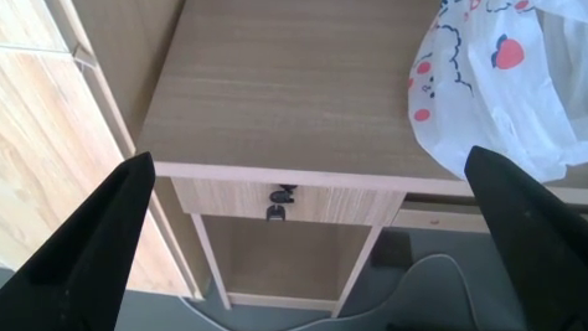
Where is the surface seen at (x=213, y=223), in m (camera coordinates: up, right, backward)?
(-0.102, -0.140, -0.708)

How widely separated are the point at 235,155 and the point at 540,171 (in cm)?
29.1

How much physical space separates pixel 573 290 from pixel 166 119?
1.454 feet

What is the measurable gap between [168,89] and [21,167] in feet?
0.796

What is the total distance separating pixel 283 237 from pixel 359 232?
337 millimetres

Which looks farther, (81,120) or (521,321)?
(521,321)

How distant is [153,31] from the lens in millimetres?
529

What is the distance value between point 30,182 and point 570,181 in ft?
2.235

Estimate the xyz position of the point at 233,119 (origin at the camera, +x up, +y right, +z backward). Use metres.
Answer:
(0.052, -0.070, -0.477)

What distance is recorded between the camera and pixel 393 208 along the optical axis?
53.1 centimetres

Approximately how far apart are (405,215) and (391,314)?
1.920 feet

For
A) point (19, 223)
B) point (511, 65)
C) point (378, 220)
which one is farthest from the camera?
point (19, 223)

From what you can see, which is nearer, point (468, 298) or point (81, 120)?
point (81, 120)

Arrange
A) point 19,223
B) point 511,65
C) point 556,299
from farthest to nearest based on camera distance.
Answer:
point 19,223 > point 511,65 > point 556,299

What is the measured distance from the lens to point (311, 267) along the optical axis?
38.53 inches

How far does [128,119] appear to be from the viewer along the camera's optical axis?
0.482 metres

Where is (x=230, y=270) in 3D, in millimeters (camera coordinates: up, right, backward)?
(-241, -148, -931)

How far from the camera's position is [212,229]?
710 mm

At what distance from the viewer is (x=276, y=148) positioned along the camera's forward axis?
17.94 inches

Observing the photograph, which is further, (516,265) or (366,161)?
(366,161)

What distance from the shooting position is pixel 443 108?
430mm

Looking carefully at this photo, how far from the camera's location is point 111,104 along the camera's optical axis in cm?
45.0

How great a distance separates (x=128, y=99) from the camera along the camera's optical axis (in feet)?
1.569
